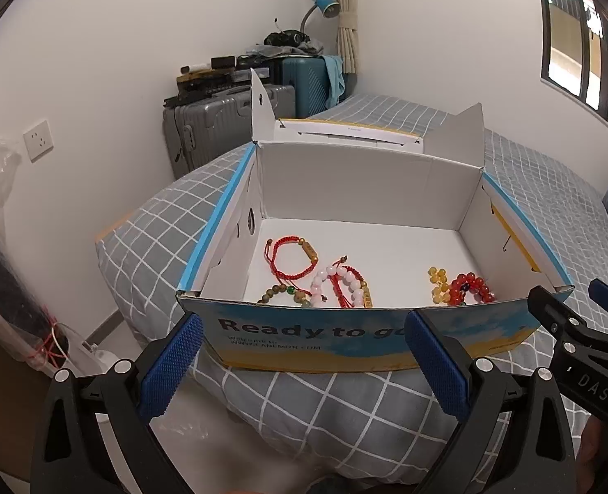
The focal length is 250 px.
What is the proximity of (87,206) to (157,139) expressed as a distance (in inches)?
13.10

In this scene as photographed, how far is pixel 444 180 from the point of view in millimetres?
316

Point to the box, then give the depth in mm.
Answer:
(346, 337), 156 mm

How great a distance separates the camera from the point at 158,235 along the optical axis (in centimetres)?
33.6

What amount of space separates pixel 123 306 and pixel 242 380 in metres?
0.235

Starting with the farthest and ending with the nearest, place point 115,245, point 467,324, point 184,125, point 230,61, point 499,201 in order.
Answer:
1. point 230,61
2. point 184,125
3. point 115,245
4. point 499,201
5. point 467,324

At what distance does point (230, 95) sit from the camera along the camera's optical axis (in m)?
0.661

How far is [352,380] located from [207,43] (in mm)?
1073

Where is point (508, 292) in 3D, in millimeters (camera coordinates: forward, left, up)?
(238, -259, -57)

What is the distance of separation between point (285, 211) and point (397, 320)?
260mm

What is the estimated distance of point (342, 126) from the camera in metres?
0.506

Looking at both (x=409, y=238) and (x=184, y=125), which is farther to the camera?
(x=184, y=125)

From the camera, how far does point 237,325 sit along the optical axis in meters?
0.150

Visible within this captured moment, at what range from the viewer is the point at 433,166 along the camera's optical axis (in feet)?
0.995

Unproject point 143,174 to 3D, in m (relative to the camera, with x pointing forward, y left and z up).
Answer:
(0.722, 0.555, 0.249)

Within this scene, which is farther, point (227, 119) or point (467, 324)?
point (227, 119)

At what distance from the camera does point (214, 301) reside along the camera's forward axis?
5.16 inches

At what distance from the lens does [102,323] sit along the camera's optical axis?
2.384 feet
